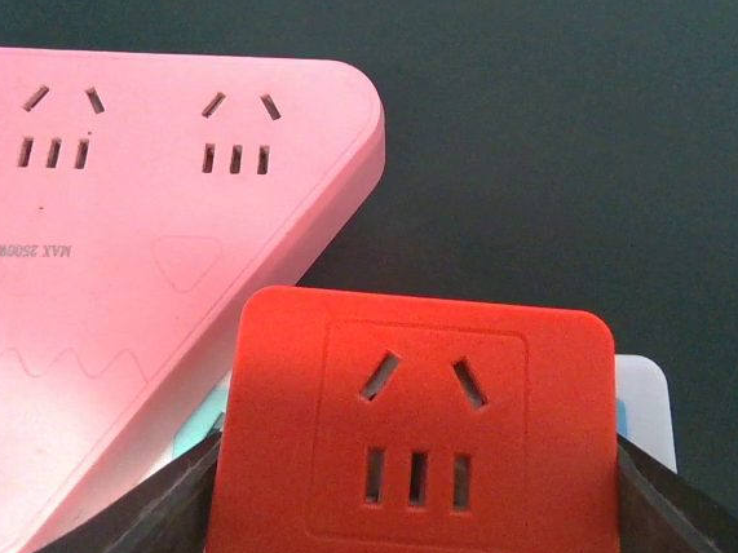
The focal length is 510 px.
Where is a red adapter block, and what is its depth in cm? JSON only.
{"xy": [416, 442], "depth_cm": 8.0}
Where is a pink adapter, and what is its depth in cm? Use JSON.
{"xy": [160, 186], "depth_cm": 11.0}
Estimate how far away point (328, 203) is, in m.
0.113
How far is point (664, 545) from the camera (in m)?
0.070
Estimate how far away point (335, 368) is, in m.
0.082
